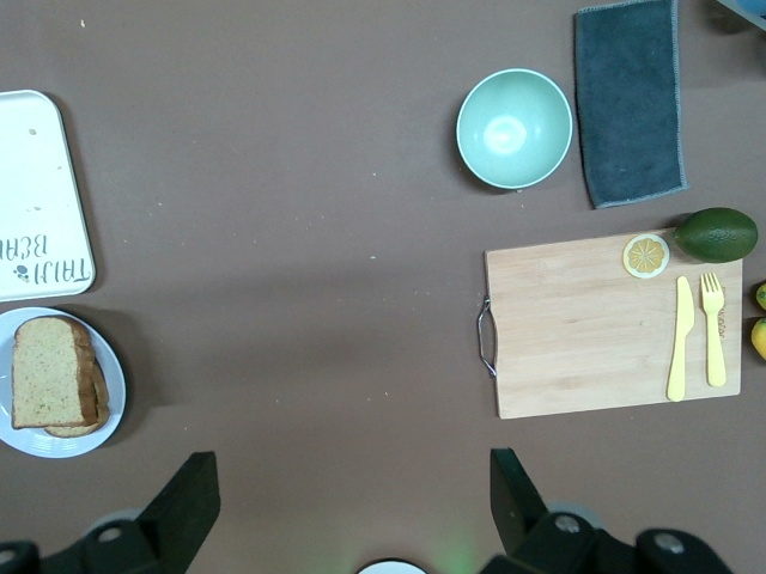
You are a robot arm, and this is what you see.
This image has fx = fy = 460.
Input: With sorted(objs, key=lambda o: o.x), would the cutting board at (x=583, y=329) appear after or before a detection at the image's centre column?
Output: after
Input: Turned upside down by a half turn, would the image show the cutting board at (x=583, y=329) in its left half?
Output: yes
